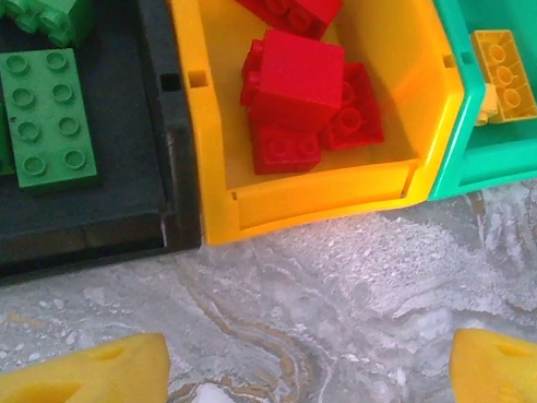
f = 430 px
If the yellow lego at pixel (496, 46) were slid straight toward the glossy red studded brick at pixel (355, 127), would it move right or left across the image?
left
If a bug swapped left and right in a detector, which object would it wrongly call the right one, the glossy red studded brick at pixel (355, 127) or the yellow lego at pixel (496, 46)?
the glossy red studded brick
